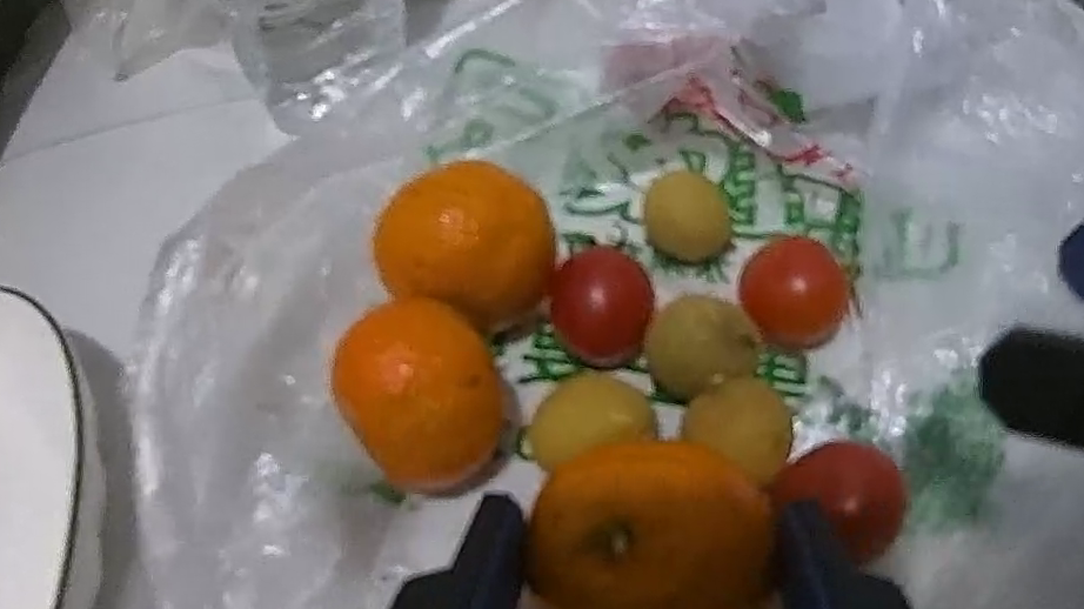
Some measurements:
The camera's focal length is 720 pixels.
[request] I'd like the distance from the camera to the tomato at (601, 302).
[reply] 167 mm
[request] gripper aperture needed for the tomato at (601, 302)?
[reply] 25 mm
